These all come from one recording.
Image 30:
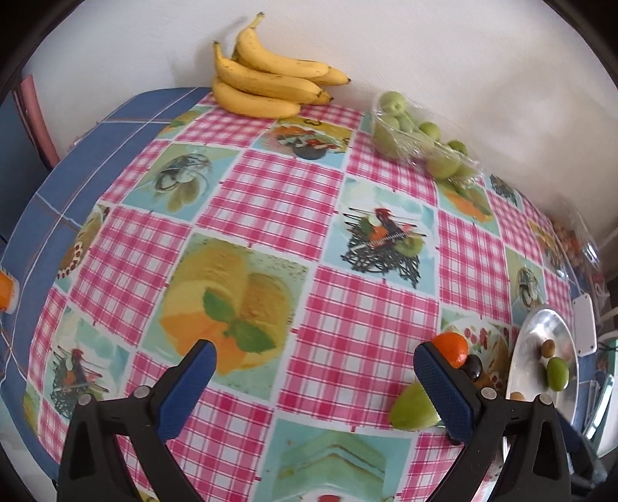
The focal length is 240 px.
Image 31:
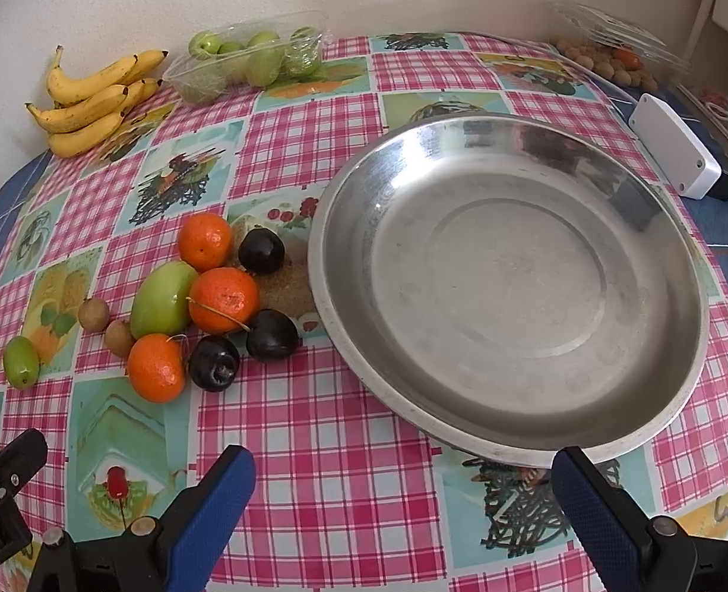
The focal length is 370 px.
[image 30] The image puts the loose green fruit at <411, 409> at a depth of 136 mm.
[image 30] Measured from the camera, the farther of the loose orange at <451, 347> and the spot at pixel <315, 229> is the spot at pixel <315, 229>.
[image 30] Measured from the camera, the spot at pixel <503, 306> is 220 mm away.
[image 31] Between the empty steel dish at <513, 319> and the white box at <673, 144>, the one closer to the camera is the empty steel dish.
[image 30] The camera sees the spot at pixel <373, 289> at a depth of 204 mm.
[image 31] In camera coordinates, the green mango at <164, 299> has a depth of 183 mm.
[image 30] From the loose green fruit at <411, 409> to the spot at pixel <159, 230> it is 269 mm.
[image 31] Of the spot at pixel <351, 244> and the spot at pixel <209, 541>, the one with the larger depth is the spot at pixel <351, 244>.
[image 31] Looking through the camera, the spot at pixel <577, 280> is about 196 mm away.
